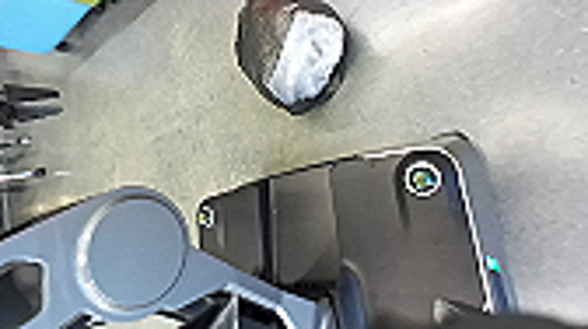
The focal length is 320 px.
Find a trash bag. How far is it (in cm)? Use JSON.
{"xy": [292, 47], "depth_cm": 75.0}
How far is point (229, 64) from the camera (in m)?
1.15
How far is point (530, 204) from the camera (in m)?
0.66
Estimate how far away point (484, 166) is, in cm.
70.2
